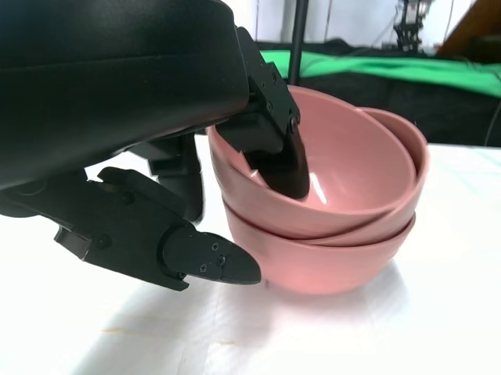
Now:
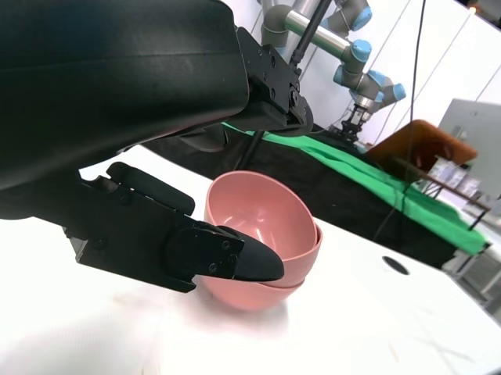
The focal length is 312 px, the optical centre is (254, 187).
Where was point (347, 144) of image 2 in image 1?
[408, 52]
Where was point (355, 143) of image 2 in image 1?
[418, 47]
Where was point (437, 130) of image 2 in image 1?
out of view
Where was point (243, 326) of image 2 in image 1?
[329, 321]
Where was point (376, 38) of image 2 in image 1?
out of view
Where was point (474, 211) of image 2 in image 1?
out of view
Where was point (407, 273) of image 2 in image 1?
out of view
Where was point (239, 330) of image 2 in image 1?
[322, 332]
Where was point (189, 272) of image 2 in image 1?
on the gripper
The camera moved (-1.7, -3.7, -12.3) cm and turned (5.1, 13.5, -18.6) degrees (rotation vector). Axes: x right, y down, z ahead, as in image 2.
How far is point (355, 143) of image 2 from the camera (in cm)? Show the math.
In image 1: (418, 47)
Lens distortion: small
Corrected for the turn = (418, 47) rotated by (-5.1, -13.5, 18.6) degrees = (358, 131)
Disparity in y = 131 - 143 = -12 px
Pixels from centre = 131 - 187 = -56 px
Depth = (focal length · move down - pixels from centre · move ahead) / disparity = (312 · (-3.7) - (-56) · (-12.3)) / (-12) = (-1154.4 - 688.8) / (-12) = -1843.2 / (-12) = 153.6 cm
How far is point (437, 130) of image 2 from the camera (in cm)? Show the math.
In image 1: out of view, so can't triangulate
Depth by eye ≈ 101.0 cm
